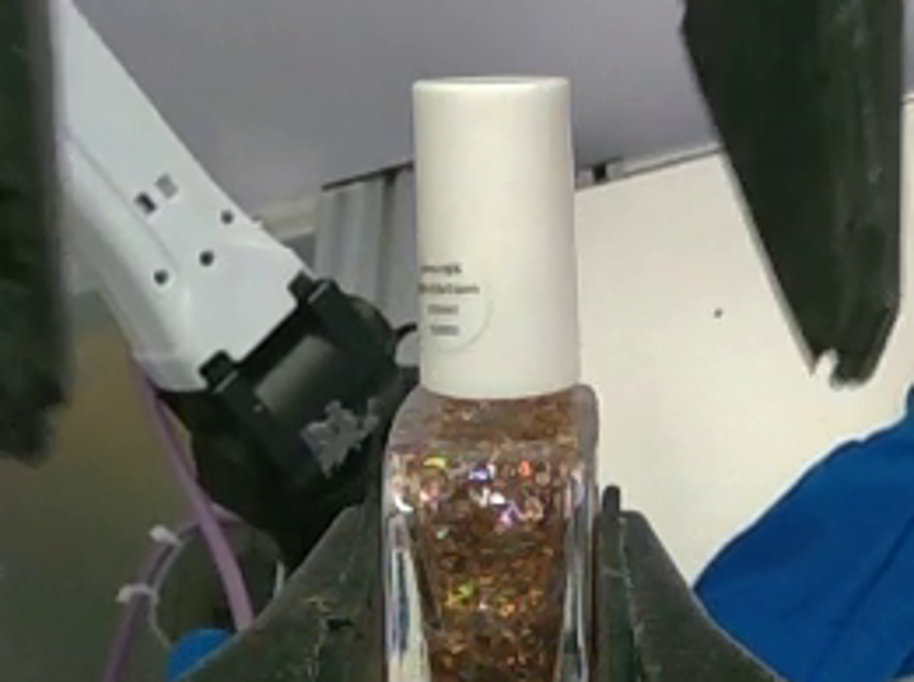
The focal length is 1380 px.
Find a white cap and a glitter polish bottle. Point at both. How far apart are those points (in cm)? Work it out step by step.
White cap: pixel (499, 281), depth ≈ 12.7 cm
Glitter polish bottle: pixel (492, 445), depth ≈ 12.6 cm
Gap in the image plane ≈ 1.5 cm
Depth gap = 12.7 - 12.6 = 0.1 cm
Straight-line distance = √(gap in the image plane² + depth gap²) = √(1.5² + 0.1²) = 1.5 cm
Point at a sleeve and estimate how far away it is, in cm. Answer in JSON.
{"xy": [880, 568], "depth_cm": 47.5}
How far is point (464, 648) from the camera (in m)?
0.129
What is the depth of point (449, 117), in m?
0.125
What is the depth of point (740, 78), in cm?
15.0
